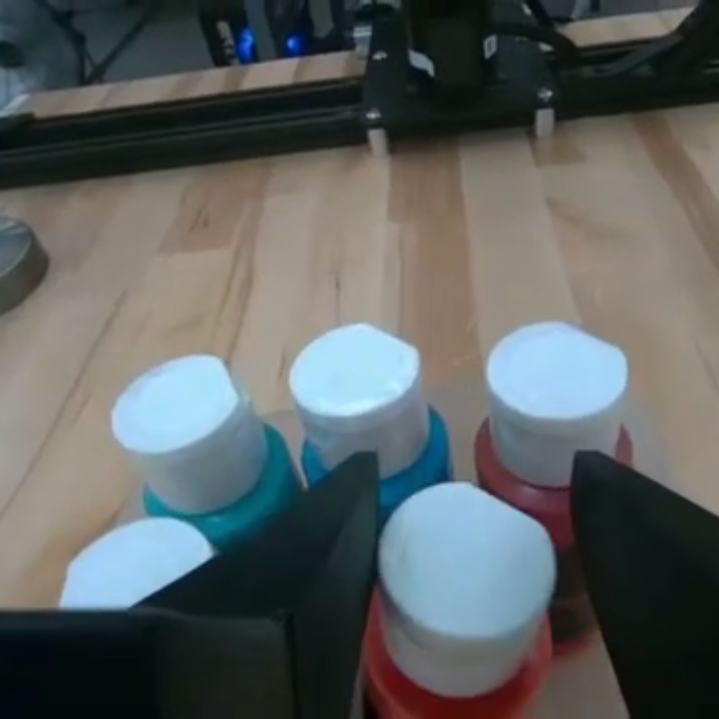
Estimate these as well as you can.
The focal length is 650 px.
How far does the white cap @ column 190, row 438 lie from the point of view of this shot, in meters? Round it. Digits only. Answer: 0.12
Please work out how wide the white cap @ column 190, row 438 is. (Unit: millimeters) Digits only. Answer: 24
